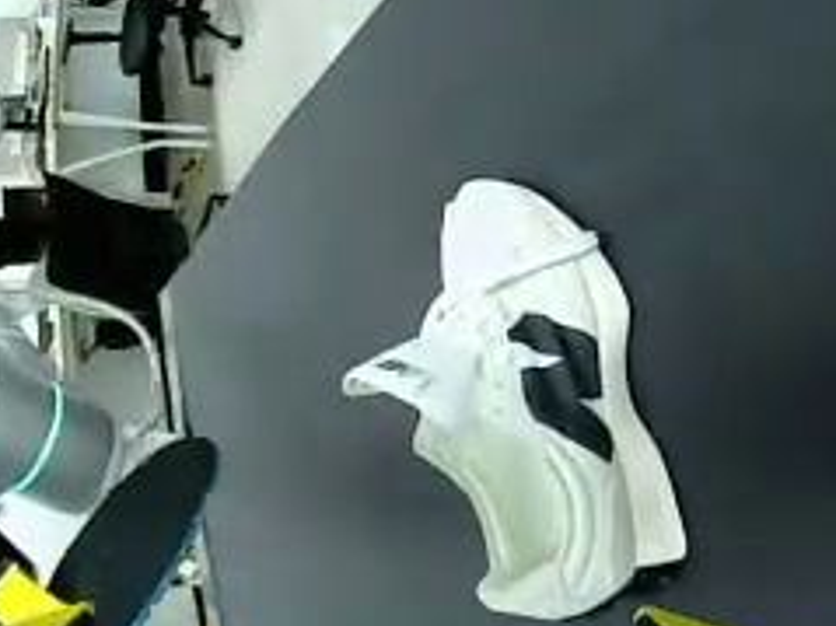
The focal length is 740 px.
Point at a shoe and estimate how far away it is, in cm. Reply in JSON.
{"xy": [508, 375], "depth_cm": 40.9}
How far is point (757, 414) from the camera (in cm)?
36.3
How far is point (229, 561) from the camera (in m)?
1.073
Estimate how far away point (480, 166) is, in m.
0.554
